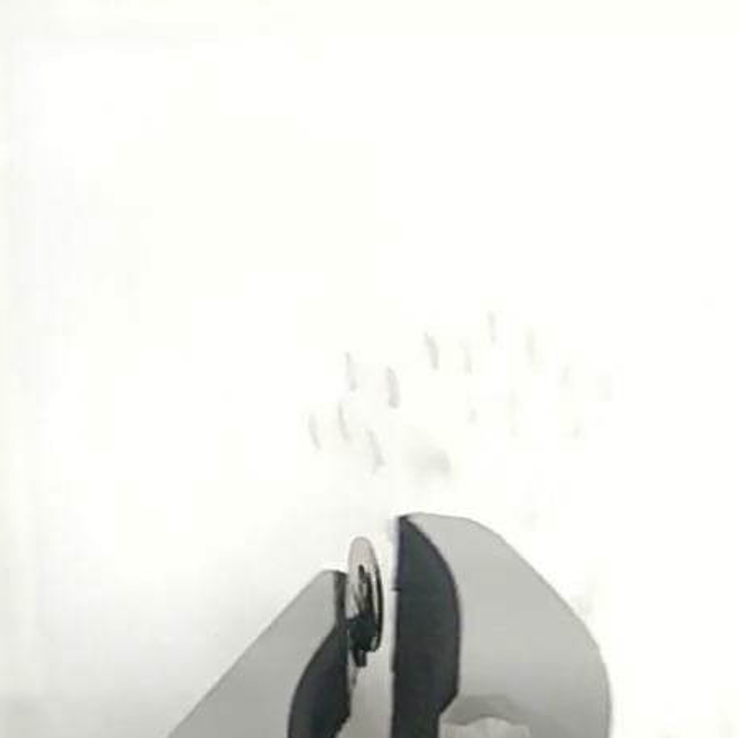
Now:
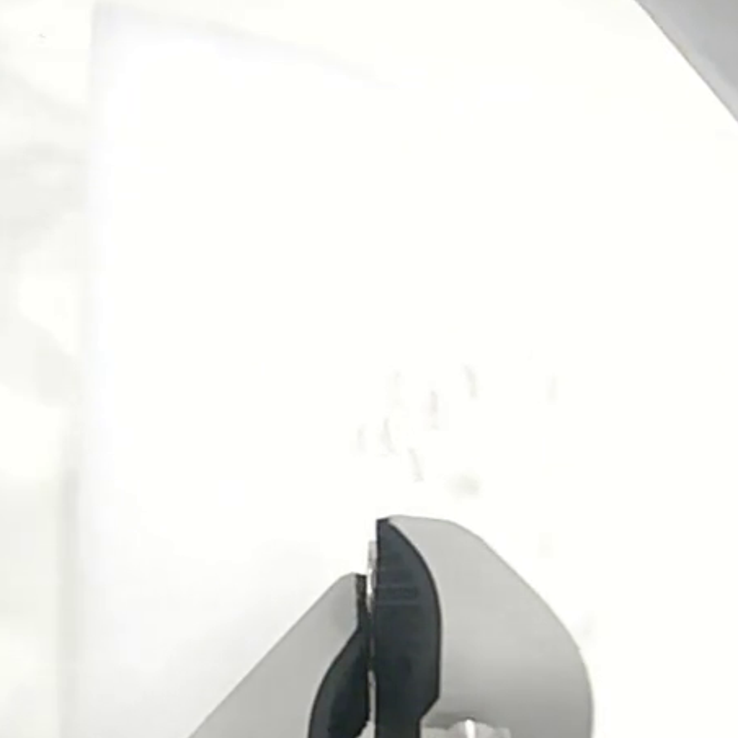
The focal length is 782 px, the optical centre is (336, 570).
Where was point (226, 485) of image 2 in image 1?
[254, 162]
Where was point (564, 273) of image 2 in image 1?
out of view
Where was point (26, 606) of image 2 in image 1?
out of view
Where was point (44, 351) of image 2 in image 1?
out of view
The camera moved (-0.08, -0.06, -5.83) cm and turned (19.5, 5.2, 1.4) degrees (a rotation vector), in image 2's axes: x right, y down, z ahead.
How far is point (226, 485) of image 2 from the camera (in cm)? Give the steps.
In image 1: (254, 162)
Lens distortion: small
Without the rotation = (254, 162) rotated by (-19.5, -5.2, -1.4) degrees = (187, 459)
Disparity in x = 187 - 226 = -39 px
Pixels from centre = 187 - 336 = -149 px
Depth = (focal length * move right - pixels from centre * move ahead) / disparity = (782 * (-0.08) - (-149) * (-5.83)) / (-39) = (-62.56 - 868.67) / (-39) = -931.23 / (-39) = 23.9 cm
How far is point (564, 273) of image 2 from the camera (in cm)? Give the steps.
In image 1: out of view, so can't triangulate
Depth by eye ≈ 33.4 cm
